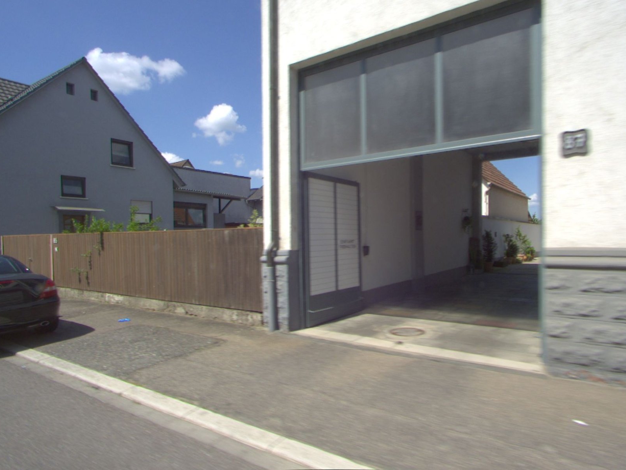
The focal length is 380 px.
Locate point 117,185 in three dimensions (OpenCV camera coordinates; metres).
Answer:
(-9.92, -2.43, 20.13)

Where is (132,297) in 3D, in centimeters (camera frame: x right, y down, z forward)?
(-399, 133, 868)

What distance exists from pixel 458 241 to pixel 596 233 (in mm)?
8940

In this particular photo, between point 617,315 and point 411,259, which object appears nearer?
point 617,315

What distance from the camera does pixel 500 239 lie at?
1673 centimetres

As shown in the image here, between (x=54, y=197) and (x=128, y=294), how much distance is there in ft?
40.3

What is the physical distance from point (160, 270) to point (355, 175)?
443cm

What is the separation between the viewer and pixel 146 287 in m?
8.35

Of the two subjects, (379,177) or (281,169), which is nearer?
(281,169)

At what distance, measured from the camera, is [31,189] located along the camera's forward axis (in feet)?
56.9

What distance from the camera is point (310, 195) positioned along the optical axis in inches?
251

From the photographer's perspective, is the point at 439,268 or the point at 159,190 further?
the point at 159,190

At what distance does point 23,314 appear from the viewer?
18.8 feet

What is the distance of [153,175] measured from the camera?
2159 cm

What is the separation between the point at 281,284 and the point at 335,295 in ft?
4.15

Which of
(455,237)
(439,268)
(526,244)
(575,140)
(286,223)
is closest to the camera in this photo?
(575,140)

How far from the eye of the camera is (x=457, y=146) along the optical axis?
4713 millimetres

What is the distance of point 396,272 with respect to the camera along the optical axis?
30.1 feet

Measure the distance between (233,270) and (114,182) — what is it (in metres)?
16.1

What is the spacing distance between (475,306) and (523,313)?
95cm

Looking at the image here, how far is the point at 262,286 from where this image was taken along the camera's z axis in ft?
21.0

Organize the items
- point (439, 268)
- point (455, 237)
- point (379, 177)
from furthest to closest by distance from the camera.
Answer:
1. point (455, 237)
2. point (439, 268)
3. point (379, 177)

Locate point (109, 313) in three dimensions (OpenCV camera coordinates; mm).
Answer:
(-4080, 1523, 7915)
